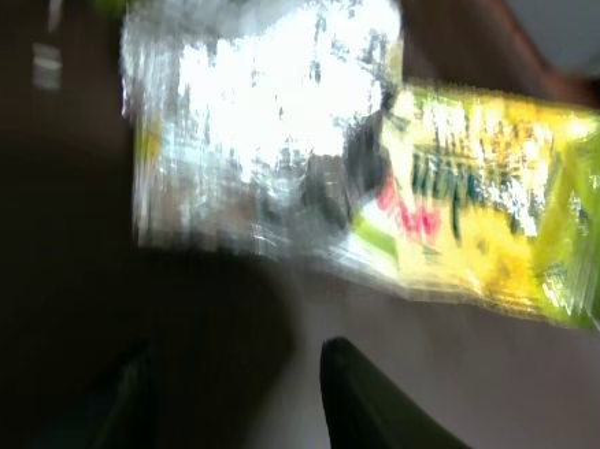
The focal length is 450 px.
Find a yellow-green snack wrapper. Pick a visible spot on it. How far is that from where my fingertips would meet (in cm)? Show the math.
Where the fingertips would meet: pixel (237, 360), depth: about 9.5 cm
Yellow-green snack wrapper: pixel (489, 223), depth: about 11.7 cm
Ahead = object depth - fingertip depth = 11.7 - 9.5 = 2.2 cm
Right of the fingertips: about 6.7 cm
Down from the fingertips: about -2.8 cm
Straight-line distance = sqrt(ahead^2 + right^2 + down^2) = sqrt(2.2^2 + 6.7^2 + (-2.8)^2) = 7.6 cm
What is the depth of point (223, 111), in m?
0.10
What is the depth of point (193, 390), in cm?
10.0
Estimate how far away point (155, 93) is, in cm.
10.3
